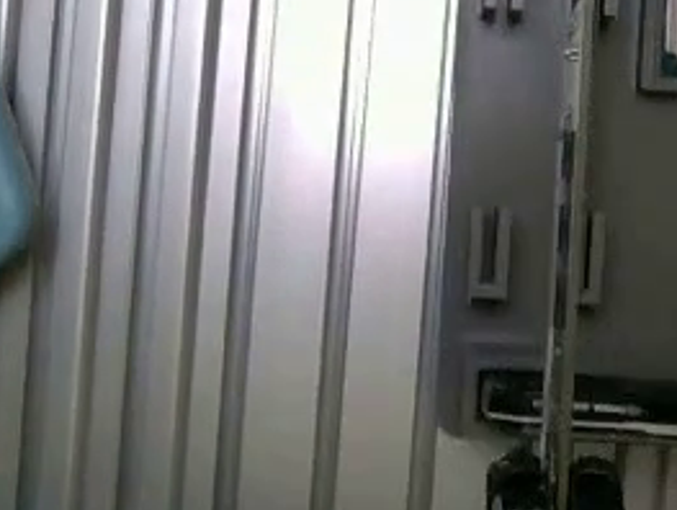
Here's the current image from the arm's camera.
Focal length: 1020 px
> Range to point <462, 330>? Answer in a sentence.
Point <462, 330> sits about 402 mm away.
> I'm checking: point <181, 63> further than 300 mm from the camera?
Yes.
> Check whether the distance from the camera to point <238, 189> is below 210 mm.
No.
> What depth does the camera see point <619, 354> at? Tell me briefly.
Estimated at 395 mm.
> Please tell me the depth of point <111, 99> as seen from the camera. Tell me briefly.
Somewhere near 420 mm.
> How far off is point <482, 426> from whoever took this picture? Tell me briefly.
387 mm or so.
